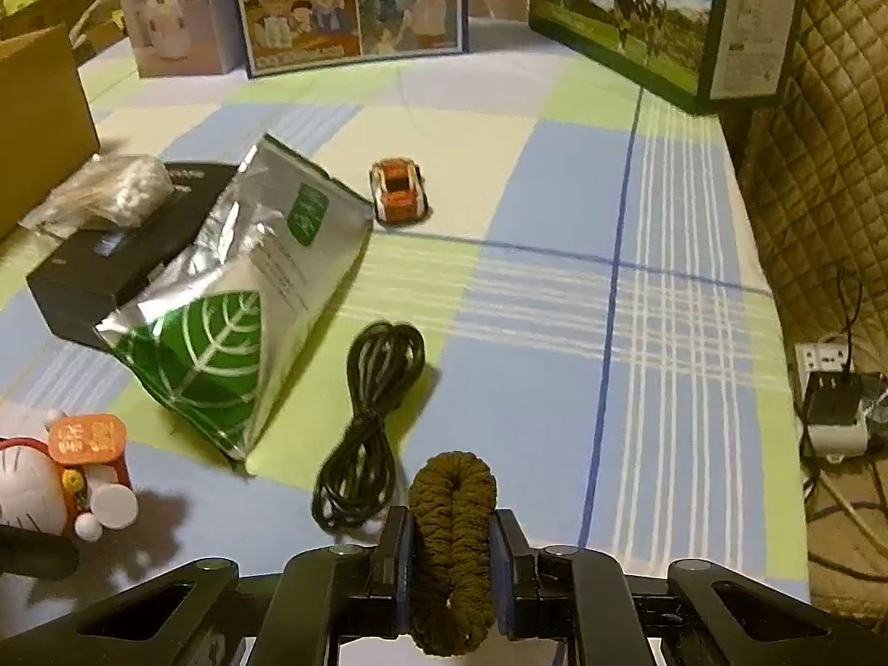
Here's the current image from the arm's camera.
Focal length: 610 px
the small toy car at column 394, row 178 width, estimated ... 0.031 m.
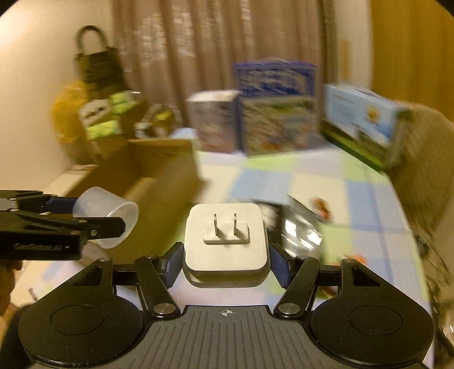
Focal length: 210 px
the white plug adapter at column 226, row 241 width, estimated ... 0.051 m.
